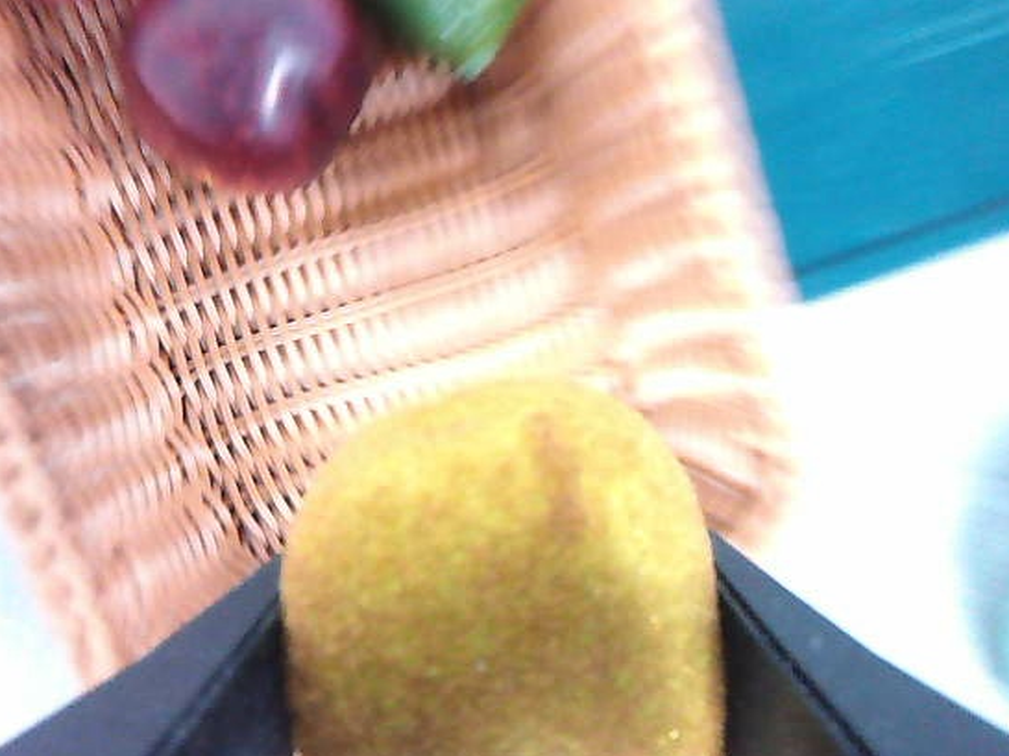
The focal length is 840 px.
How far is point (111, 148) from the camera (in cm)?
24.6
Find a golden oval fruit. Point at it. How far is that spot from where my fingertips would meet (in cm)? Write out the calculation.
Where the fingertips would meet: pixel (516, 555), depth ≈ 12.3 cm
Golden oval fruit: pixel (505, 596), depth ≈ 8.5 cm
Ahead = object depth - fingertip depth = 8.5 - 12.3 = -3.8 cm
Right of the fingertips ≈ -0.1 cm
Down from the fingertips ≈ -0.5 cm
Total distance = √(ahead² + right² + down²) = √((-3.8)² + (-0.1)² + (-0.5)²) = 3.8 cm
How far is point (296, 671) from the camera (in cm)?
9.5
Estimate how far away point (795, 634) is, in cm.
9.0
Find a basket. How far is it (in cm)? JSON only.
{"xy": [368, 318], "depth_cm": 26.0}
